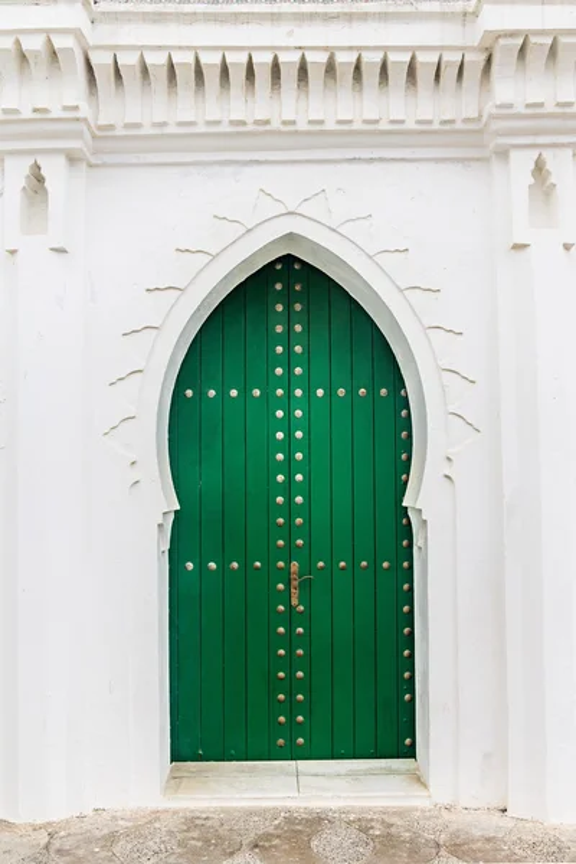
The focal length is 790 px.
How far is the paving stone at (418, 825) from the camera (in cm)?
343.9
